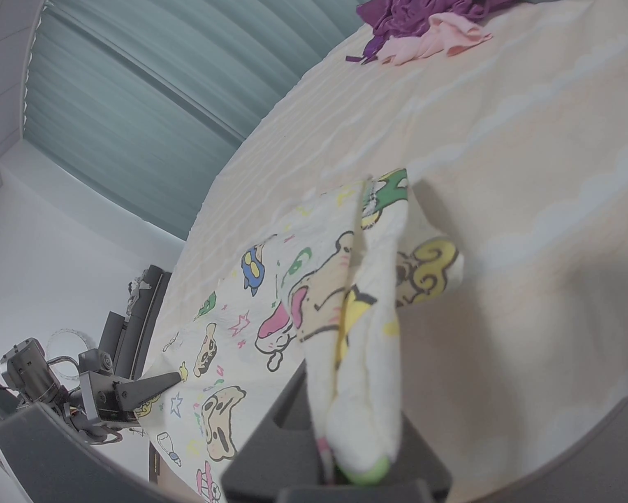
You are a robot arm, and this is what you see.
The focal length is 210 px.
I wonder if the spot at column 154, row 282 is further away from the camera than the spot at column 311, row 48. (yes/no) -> yes
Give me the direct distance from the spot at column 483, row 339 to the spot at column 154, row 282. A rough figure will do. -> around 104 in
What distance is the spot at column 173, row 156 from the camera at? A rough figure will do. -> around 60 in
